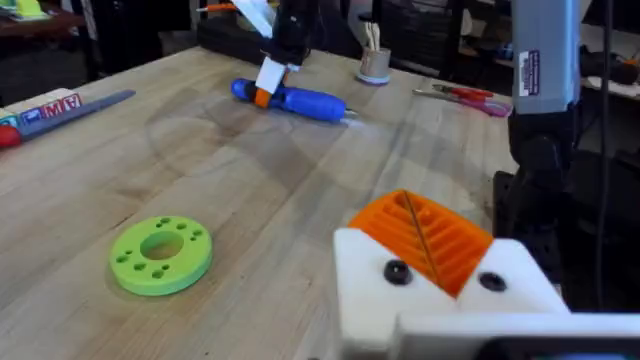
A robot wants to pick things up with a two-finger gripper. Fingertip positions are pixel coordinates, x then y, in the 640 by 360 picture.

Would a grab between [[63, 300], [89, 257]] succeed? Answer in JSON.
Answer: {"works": false, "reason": "misses"}

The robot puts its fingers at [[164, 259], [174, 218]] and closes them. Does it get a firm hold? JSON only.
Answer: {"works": true}

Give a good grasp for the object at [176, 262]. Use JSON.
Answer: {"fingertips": [[161, 257], [219, 277]]}

